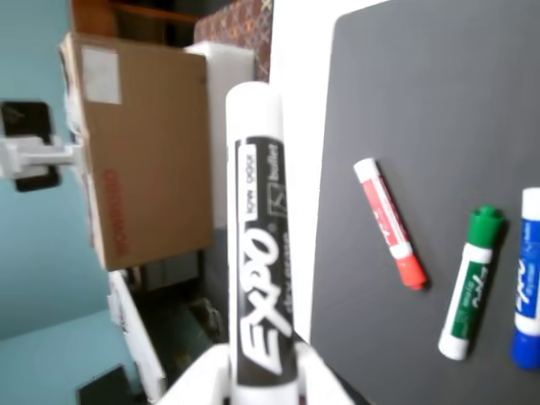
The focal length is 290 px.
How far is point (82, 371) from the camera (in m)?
2.74
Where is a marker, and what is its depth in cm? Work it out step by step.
Position in the image: (413, 278)
Edge pixels: (381, 228), (400, 220)
Size in the image = sqrt((400 - 381)^2 + (228 - 220)^2) = 21 px
Actual size ≈ 1.8 cm
Depth = focal length * actual size / size in the image = 290 * 1.8 / 21 = 24.9 cm
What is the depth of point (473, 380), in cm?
24.1
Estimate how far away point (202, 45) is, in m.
0.63
